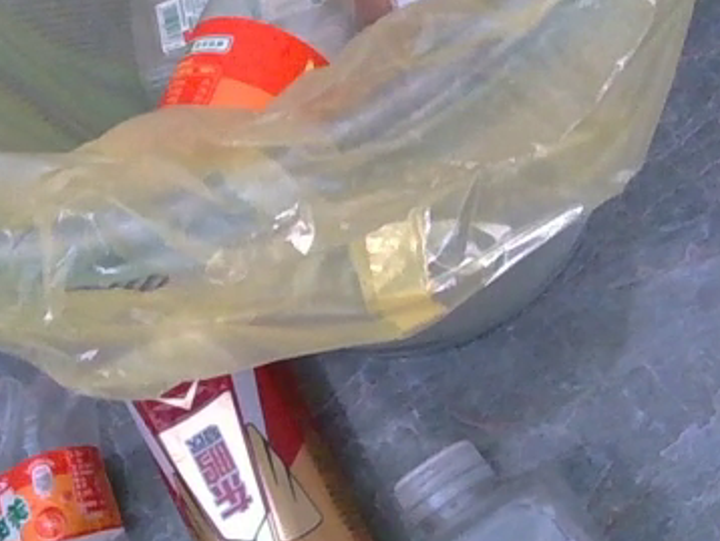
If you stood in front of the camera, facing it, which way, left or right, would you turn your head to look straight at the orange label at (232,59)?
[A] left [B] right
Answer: [B] right
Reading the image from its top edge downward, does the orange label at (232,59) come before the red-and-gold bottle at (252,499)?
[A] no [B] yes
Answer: [B] yes
